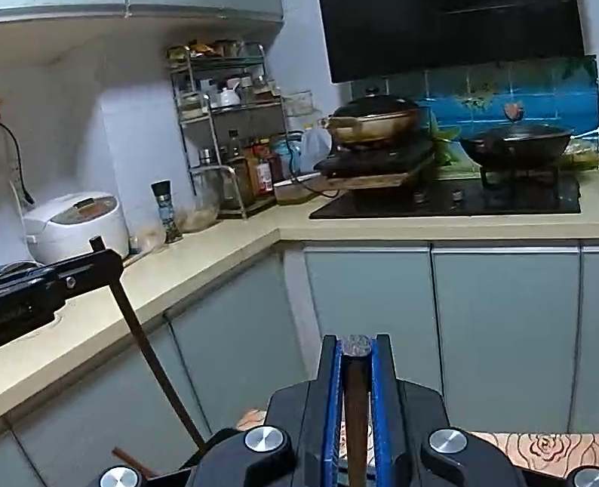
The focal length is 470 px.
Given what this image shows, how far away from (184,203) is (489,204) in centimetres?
96.1

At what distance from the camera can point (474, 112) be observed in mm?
1430

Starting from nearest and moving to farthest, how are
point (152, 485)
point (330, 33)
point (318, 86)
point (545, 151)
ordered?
point (152, 485) → point (545, 151) → point (330, 33) → point (318, 86)

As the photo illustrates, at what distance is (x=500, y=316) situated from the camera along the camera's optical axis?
3.438 ft

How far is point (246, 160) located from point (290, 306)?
20.59 inches

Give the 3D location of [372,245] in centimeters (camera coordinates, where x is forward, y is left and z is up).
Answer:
(117.1, -18.4, -0.6)

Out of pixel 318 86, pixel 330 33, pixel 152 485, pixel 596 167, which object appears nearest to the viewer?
pixel 152 485

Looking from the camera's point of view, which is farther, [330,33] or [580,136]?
[330,33]

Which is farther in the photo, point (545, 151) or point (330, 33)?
point (330, 33)

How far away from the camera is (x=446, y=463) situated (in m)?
0.07

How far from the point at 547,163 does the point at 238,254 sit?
2.769 ft

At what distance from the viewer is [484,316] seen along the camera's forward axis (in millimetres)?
1071

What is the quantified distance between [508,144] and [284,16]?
1072 mm

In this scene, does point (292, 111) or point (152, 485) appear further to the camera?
point (292, 111)

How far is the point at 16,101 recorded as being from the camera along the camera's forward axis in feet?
4.05

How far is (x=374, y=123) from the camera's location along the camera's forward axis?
4.109 ft

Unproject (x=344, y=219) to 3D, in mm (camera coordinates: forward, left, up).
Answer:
(1254, -121, 65)

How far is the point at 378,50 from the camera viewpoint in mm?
1411

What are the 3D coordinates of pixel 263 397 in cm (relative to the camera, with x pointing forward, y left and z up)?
(125.7, 10.7, -43.0)

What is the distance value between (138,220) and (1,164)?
491 mm

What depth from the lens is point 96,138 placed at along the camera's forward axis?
4.217ft

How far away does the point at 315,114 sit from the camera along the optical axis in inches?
68.27

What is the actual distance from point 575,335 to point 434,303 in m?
0.37
